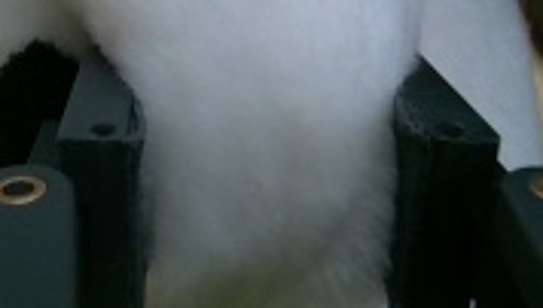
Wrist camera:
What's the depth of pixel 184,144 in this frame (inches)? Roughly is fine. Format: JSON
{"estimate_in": 3}
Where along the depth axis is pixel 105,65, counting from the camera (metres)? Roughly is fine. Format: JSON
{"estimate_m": 0.09}
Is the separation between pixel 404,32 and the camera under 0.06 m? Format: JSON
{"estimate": false}
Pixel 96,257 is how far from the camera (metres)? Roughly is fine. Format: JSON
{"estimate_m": 0.08}
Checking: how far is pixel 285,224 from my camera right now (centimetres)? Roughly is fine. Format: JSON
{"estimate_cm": 9}
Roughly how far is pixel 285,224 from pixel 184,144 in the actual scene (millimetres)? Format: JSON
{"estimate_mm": 17}
